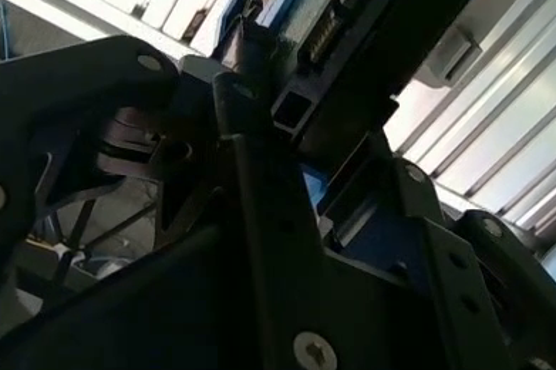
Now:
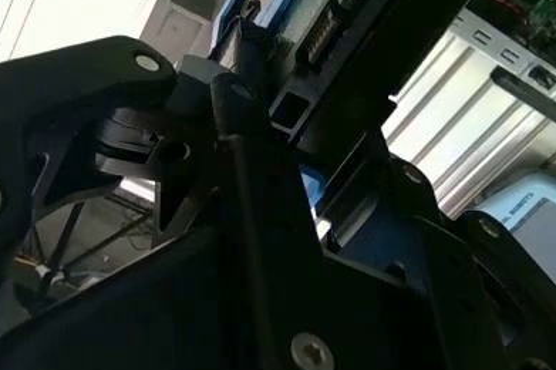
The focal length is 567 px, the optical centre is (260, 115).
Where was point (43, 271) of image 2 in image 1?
[62, 250]
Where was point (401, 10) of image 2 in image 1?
moved
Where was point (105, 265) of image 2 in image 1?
[125, 250]
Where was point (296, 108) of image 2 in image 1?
moved
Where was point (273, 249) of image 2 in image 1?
on the gripper
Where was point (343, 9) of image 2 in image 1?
moved
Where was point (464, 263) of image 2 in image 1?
on the gripper
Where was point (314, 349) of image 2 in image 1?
on the gripper
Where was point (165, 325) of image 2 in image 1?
on the gripper
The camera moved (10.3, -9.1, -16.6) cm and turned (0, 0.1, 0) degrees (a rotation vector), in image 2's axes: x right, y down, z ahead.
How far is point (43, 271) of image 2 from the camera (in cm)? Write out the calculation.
In image 1: (62, 250)
Lens distortion: small
Corrected for the turn = (62, 250) rotated by (0, -0.1, 0) degrees = (61, 250)
Shift in y = 250 - 271 = -21 px
Pixels from centre = 250 - 115 = 135 px
Depth = (focal length * move down - pixels from centre * move ahead) / shift = (567 * (-9.1) - 135 * (-16.6)) / (-21) = (-5159.7 - (-2241)) / (-21) = -2918.7 / (-21) = 139.0 cm
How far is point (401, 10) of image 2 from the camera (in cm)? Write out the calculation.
In image 1: it moved, so can't triangulate
Depth: about 12.3 cm
